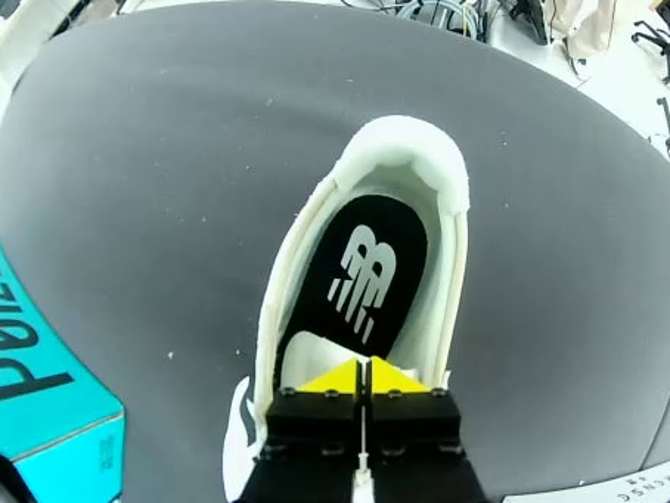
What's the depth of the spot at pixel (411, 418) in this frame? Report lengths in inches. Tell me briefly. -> The estimated depth of the spot at pixel (411, 418) from the camera is 2.8 in.
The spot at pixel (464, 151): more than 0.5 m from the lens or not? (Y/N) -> N
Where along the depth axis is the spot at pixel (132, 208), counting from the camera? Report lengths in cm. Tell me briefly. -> The distance from the camera to the spot at pixel (132, 208) is 22.8 cm.
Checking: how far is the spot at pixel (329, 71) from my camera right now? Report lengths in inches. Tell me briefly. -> The distance from the camera to the spot at pixel (329, 71) is 9.0 in.
